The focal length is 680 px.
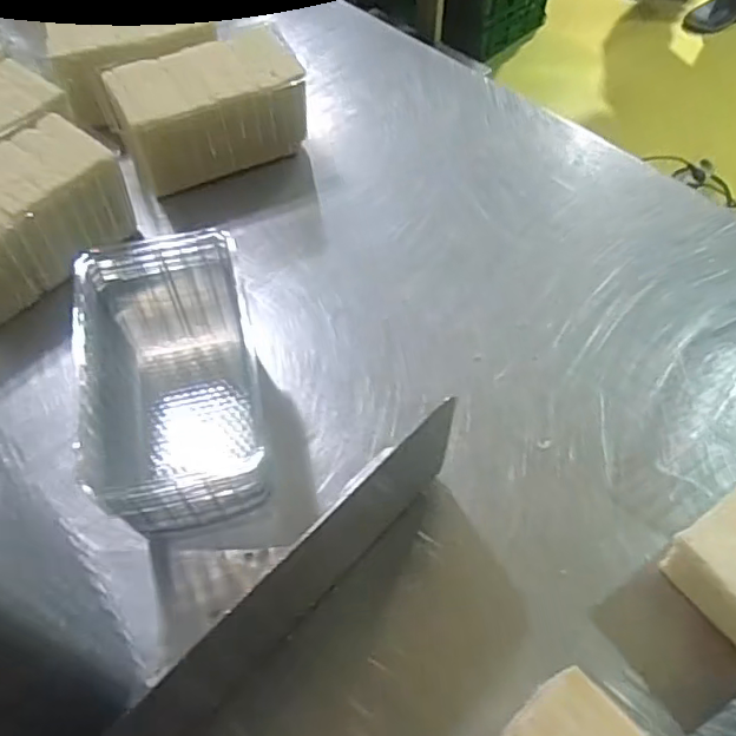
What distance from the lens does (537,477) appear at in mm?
550

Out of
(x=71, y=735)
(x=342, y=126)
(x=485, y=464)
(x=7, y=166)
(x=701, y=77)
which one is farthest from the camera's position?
(x=701, y=77)

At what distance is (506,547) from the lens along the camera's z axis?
0.515 m

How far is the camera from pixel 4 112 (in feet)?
2.168

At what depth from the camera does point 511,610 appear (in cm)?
49.4

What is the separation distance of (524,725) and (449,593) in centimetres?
13.7

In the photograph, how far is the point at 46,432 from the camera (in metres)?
0.576

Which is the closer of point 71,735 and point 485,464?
point 71,735

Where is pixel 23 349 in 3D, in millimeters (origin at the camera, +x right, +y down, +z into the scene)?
(-339, -18, 673)

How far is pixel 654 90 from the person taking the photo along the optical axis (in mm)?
2233

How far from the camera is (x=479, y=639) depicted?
0.488 m

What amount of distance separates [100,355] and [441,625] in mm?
322

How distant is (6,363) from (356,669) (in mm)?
429

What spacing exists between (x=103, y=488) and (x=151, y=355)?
16.9 centimetres

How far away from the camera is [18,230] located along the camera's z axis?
597 millimetres

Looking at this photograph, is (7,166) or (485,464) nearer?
(485,464)

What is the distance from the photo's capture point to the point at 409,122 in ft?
2.651

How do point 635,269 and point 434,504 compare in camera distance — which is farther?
point 635,269

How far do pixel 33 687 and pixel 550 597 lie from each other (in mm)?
343

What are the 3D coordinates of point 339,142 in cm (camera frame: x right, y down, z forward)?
(-3.3, -25.9, 78.5)

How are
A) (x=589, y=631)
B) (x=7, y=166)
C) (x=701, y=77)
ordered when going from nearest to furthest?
1. (x=589, y=631)
2. (x=7, y=166)
3. (x=701, y=77)

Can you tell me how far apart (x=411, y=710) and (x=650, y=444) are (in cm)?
28.4

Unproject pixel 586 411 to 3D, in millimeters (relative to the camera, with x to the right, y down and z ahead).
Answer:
(187, 37, 585)
